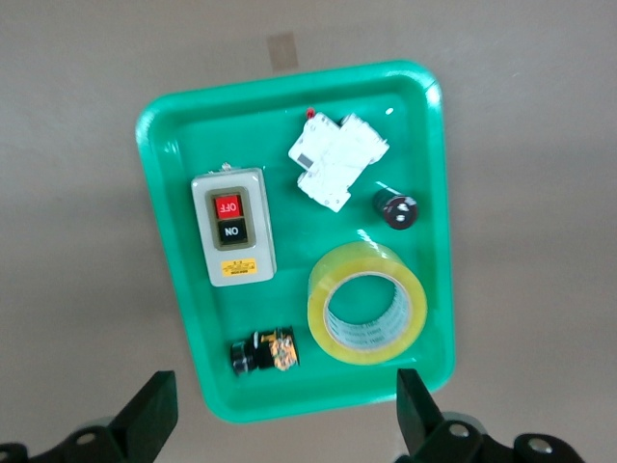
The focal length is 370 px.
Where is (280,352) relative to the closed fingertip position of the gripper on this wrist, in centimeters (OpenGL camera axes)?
(-2.1, -5.5, -21.1)

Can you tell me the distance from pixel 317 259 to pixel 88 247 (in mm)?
228

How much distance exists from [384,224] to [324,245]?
0.063 metres

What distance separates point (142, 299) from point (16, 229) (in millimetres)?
135

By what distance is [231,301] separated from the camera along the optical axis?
1.270 ft

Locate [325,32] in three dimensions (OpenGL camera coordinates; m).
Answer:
(0.012, 0.179, -0.327)

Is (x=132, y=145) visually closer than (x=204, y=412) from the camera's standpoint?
Yes

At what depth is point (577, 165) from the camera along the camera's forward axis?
370mm

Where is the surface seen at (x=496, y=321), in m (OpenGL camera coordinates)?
(0.206, -0.095, -0.412)

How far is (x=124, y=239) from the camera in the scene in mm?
367

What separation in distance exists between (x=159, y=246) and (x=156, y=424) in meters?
0.264

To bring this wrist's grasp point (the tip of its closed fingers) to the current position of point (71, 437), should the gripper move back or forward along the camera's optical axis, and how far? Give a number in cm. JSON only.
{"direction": "back", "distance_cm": 6.0}

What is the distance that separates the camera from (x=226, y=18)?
1.049 feet

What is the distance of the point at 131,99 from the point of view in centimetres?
33.3

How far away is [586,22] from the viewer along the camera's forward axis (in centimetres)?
33.6

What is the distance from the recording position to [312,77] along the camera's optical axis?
31.7 cm

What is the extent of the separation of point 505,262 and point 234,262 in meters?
0.281

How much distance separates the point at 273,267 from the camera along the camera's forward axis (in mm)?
332

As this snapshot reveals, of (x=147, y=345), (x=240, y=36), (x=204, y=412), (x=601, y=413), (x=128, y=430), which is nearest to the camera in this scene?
(x=128, y=430)

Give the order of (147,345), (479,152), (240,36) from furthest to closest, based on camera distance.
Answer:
(147,345) → (479,152) → (240,36)

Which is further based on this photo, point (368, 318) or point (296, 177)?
point (368, 318)

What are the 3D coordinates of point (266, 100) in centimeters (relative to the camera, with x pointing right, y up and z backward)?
(-3.9, 11.7, -32.4)

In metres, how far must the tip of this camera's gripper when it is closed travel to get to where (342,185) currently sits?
0.198

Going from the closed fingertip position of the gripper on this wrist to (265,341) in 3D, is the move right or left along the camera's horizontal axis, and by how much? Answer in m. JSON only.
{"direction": "left", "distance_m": 0.036}

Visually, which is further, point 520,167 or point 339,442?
point 339,442

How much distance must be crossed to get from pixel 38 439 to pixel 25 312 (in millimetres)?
159

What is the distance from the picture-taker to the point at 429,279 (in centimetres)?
37.4
